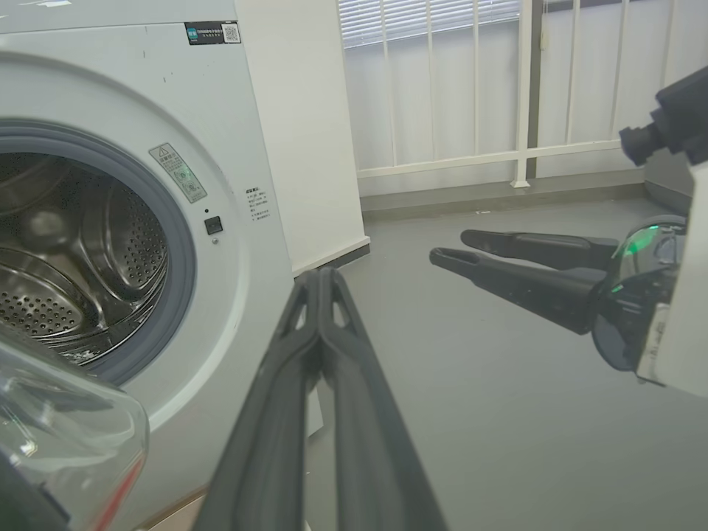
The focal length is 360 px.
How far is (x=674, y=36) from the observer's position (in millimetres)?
1378

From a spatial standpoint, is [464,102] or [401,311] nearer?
[401,311]

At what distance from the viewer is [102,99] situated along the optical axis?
0.374 m

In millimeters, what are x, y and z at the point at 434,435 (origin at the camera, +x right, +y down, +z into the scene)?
(151, 326, 707)

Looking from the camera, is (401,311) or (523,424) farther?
(401,311)

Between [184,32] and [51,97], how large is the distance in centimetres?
16.0

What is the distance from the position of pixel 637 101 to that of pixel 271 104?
5.036 feet

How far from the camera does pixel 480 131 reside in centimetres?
169.5

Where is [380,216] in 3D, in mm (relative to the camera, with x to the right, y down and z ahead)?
(132, -252, 1869)

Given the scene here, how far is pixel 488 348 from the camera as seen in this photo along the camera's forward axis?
2.982 ft

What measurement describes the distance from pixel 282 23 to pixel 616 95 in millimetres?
1417

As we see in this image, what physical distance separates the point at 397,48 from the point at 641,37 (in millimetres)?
969

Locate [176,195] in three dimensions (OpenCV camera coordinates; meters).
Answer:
(-0.231, -0.091, 0.455)

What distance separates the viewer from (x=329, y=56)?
1.173 m

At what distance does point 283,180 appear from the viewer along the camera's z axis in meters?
1.177

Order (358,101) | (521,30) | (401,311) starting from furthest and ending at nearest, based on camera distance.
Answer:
(358,101) → (521,30) → (401,311)

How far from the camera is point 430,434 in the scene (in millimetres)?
710

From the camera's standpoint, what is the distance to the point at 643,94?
1506mm

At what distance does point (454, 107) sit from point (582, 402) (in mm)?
1355

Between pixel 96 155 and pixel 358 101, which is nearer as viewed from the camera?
pixel 96 155

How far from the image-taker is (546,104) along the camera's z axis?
1.583m

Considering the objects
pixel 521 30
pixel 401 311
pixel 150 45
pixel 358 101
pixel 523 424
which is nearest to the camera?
pixel 150 45

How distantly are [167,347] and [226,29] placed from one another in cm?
42.6
